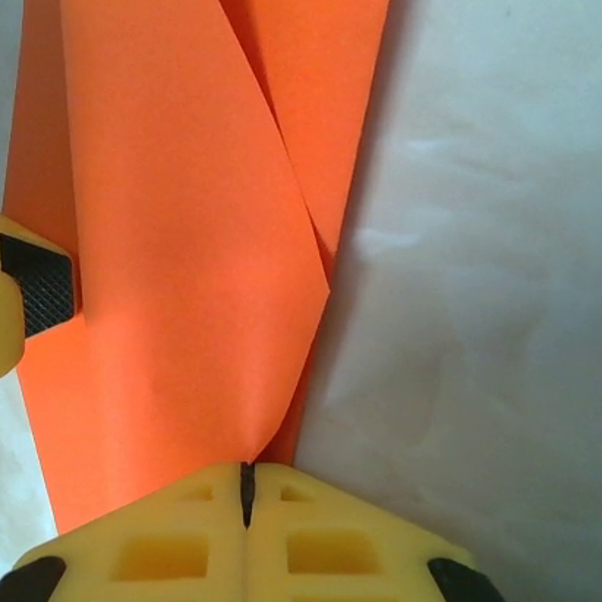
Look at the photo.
Tell me whether the hand should shift up or down, as the wrist camera sees it, to point at the orange sheet at (198, 51).
Should be up.
I want to know how far the orange sheet at (198, 51) is from the camera.
9.2 centimetres, roughly.
Where is the orange sheet at (198, 51) left-right relative to the gripper fingers, and how far?
Best guess: 0.8 centimetres left.
